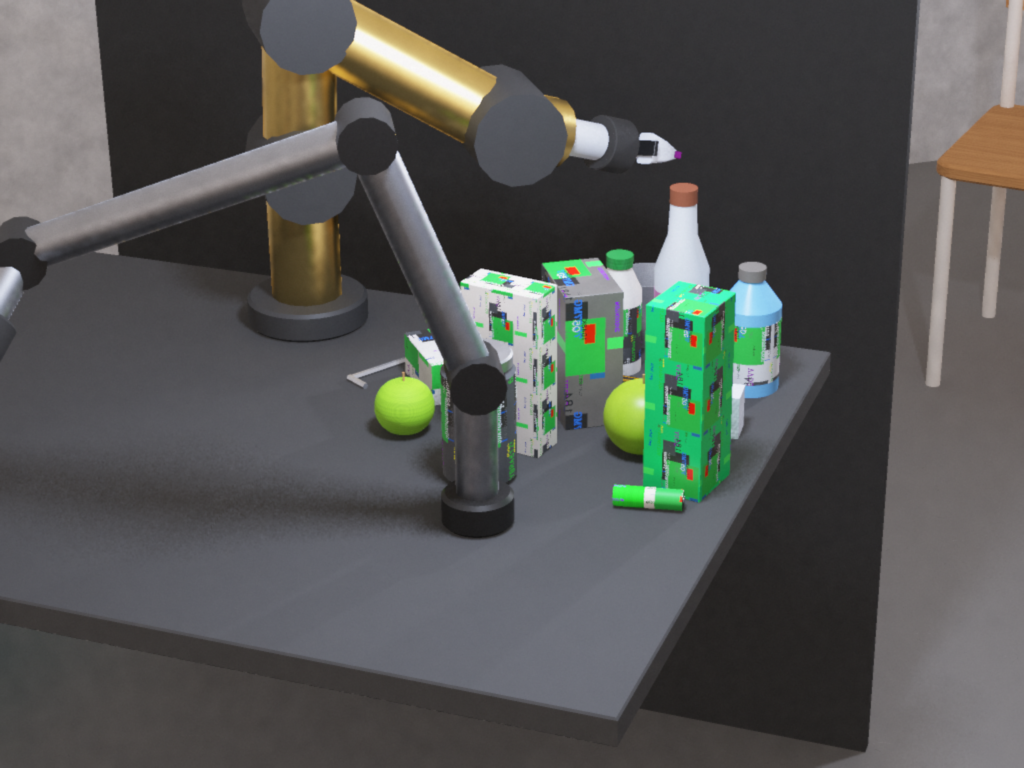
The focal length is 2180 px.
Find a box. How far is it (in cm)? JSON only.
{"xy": [586, 339], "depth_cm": 230.7}
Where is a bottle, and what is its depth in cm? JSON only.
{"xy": [756, 332], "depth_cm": 238.1}
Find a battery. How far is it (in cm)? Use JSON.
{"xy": [648, 497], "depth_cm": 217.3}
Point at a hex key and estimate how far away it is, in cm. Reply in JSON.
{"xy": [373, 370], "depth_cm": 248.0}
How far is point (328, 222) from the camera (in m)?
2.546
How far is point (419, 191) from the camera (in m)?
3.043
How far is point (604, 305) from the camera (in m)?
2.295
